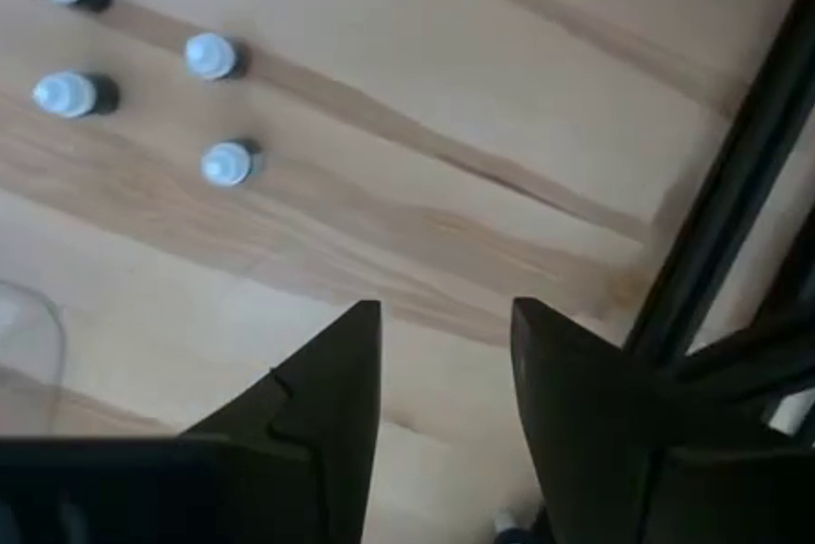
**Tell me the horizontal and vertical moves to align the end effector with the small bottle seen at (76, 94). I need it in millimetres. Roughly is fine.**
left by 141 millimetres, then up by 24 millimetres

**Along the gripper's forward direction, how far do the fingertips have left to the tiny white-capped bottle seen at (231, 162)? I need it in millimetres. Roughly is fine.**
139 millimetres

**How far must I translate sideways so my jaws align with the tiny white-capped bottle seen at (231, 162)? I need it in millimetres. Roughly is fine.**
left by 78 millimetres

**How far past the fingertips, in the pointing direction, is the small bottle seen at (76, 94)? I need it in millimetres. Roughly is fine.**
147 millimetres

